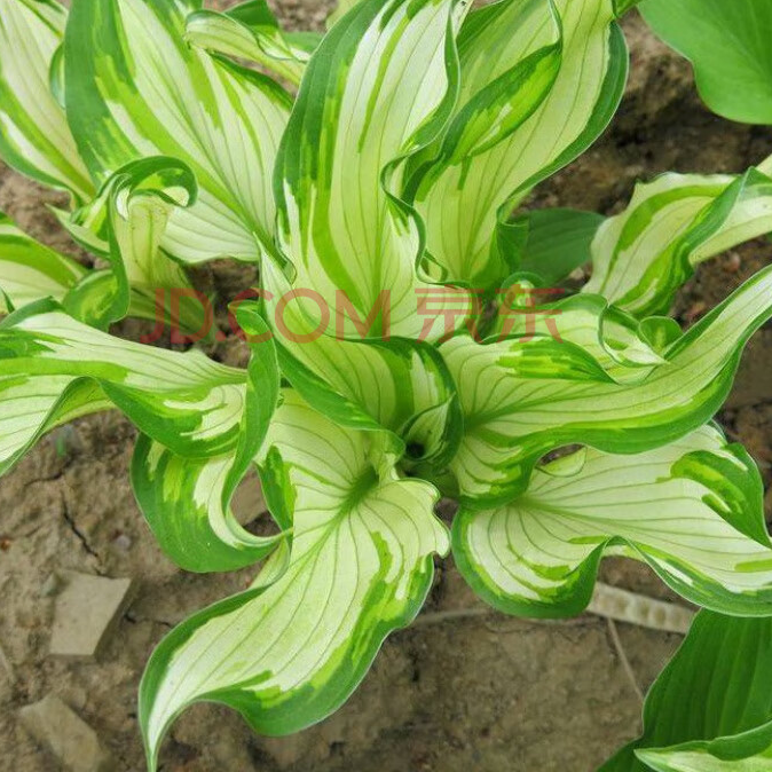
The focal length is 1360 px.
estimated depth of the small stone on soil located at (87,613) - 54.2 cm
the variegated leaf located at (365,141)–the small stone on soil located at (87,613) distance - 22.1 cm
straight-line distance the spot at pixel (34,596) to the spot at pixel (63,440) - 6.7 cm
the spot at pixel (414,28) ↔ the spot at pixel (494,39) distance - 6.1 cm
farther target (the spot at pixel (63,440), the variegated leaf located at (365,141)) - the spot at pixel (63,440)
